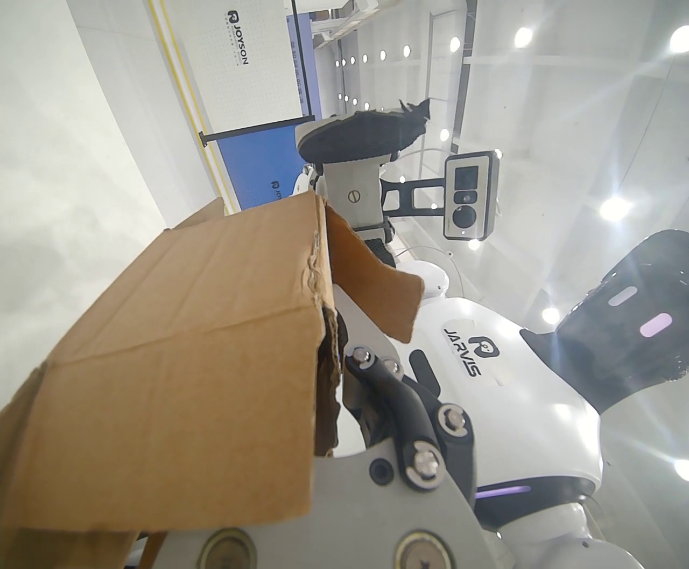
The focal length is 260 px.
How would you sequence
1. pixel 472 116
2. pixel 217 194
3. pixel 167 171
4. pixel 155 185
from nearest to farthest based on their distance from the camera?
pixel 155 185 < pixel 167 171 < pixel 217 194 < pixel 472 116

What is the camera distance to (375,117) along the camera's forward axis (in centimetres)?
11.4

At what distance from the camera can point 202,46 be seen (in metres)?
2.081

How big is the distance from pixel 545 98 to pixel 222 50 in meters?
4.059

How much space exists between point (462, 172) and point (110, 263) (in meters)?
0.522

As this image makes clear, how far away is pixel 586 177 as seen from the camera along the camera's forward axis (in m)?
3.120

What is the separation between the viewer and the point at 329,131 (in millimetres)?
118

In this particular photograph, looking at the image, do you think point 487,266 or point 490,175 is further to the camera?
point 487,266

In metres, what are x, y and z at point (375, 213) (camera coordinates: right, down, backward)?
(0.034, -0.056, -0.191)

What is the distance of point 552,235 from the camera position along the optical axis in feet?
12.324

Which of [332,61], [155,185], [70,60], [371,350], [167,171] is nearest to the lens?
[371,350]

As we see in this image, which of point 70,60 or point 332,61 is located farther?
point 332,61

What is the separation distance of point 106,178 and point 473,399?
2.140 ft

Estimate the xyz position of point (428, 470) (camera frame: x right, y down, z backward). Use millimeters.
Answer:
(22, 39, -54)

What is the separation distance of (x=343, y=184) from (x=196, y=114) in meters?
3.057

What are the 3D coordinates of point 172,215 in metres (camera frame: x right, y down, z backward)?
(-1.130, -0.532, -1.819)

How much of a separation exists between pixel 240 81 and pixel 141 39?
2.663 ft

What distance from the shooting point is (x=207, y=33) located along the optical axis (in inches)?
79.74

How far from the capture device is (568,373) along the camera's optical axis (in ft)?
1.029

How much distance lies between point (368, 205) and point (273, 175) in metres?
2.916

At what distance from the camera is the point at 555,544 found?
0.220m

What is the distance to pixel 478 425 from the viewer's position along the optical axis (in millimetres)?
260

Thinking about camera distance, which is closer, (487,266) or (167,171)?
(167,171)
